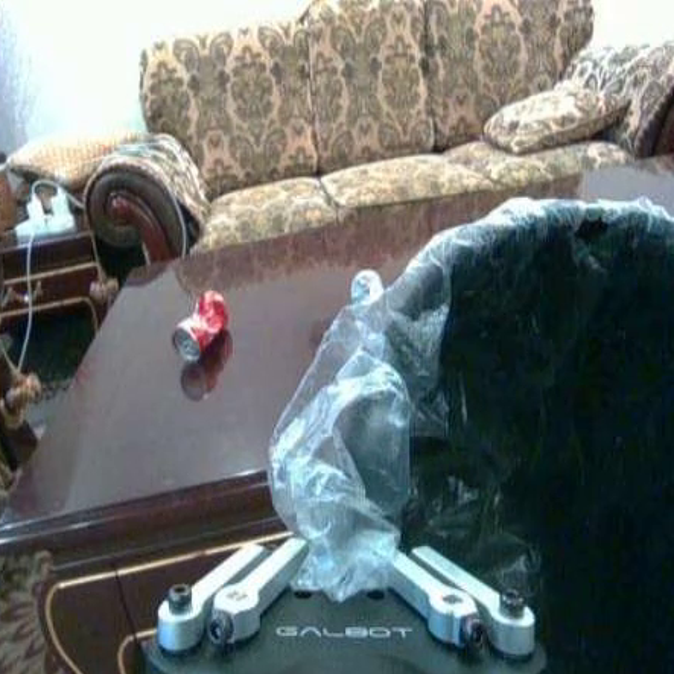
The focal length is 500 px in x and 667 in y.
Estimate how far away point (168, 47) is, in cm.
204.3
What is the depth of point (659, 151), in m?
1.690
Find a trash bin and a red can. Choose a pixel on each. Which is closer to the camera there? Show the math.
Trash bin: at (551, 410), depth ≈ 21.3 cm
Red can: at (197, 332), depth ≈ 80.4 cm
Compare the depths: 21.3 < 80.4
Closer: trash bin
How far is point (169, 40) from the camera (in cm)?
204.4
